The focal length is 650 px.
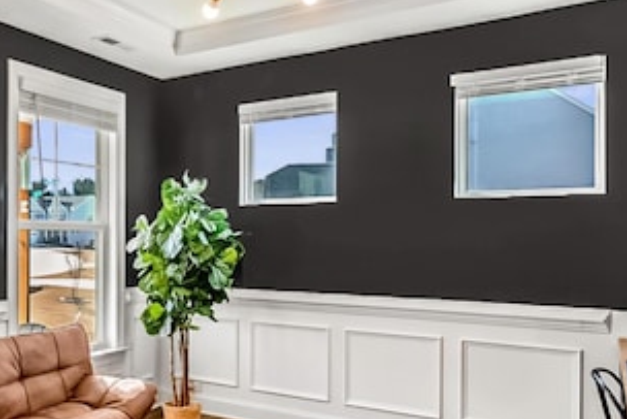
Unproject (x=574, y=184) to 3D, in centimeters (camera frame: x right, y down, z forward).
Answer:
(142, -13, 408)

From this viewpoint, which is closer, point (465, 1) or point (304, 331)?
point (465, 1)

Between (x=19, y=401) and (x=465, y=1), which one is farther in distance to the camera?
(x=465, y=1)

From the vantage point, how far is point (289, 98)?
15.5 feet

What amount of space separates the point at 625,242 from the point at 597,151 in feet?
1.72

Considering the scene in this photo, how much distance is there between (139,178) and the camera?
191 inches

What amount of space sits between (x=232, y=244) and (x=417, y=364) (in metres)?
1.40

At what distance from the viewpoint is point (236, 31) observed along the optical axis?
4.40m

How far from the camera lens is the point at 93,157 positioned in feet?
14.8

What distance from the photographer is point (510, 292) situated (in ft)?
13.4

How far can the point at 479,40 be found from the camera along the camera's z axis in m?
4.25

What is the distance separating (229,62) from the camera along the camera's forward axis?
4.82 m

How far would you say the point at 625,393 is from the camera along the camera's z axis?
2.46m

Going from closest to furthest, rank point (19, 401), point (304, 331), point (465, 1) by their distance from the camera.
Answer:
point (19, 401) → point (465, 1) → point (304, 331)

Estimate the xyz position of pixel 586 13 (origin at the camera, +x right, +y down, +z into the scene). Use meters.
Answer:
(1.44, -1.06, 4.04)

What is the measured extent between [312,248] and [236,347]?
0.95 meters

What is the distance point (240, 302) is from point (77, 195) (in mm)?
1424

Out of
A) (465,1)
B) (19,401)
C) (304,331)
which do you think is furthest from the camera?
(304,331)

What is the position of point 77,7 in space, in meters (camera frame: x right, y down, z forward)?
(-1.36, -1.17, 3.61)

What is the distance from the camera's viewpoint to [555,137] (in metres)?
4.15

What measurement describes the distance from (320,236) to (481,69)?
56.0 inches

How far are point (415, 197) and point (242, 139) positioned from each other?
1.36 metres

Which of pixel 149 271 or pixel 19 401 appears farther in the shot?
pixel 149 271
